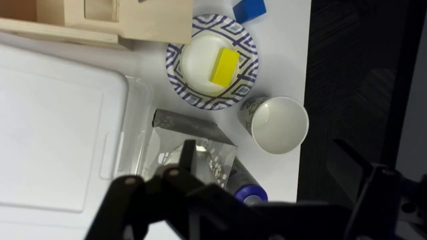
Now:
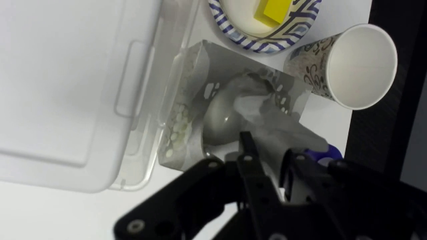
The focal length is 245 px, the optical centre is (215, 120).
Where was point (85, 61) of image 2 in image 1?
[78, 147]
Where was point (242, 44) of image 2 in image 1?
[197, 106]
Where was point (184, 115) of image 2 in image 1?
[145, 175]
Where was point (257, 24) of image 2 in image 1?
[212, 85]
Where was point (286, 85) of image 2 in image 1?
[217, 148]
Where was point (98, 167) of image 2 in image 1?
[91, 212]
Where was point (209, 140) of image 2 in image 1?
hidden
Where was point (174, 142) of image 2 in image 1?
hidden
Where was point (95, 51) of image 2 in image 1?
[84, 140]
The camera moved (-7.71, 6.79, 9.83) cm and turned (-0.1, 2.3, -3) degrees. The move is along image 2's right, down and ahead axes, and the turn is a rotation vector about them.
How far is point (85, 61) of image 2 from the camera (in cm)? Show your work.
Same point in image 1: (78, 147)
Lens distortion: small
Without the rotation = (78, 147) rotated by (0.1, -2.3, 3) degrees = (64, 140)
Parallax in y = 140 - 61 = 79 px
Pixels from centre = 140 - 120 = 20 px
Depth = (focal length * move down - pixels from centre * move ahead) / parallax = (245 * 6.79 - 20 * 9.83) / 79 = (1663.55 - 196.6) / 79 = 1466.95 / 79 = 18.6 cm
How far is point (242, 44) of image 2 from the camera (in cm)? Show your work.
Same point in image 1: (197, 106)
Lens distortion: small
Without the rotation = (197, 106) rotated by (0.1, -2.3, 3) degrees = (188, 104)
Parallax in y = 104 - 44 = 60 px
Pixels from centre = 104 - 120 = -16 px
Depth = (focal length * move down - pixels from centre * move ahead) / parallax = (245 * 6.79 - (-16) * 9.83) / 60 = (1663.55 - (-157.28)) / 60 = 1820.83 / 60 = 30.3 cm
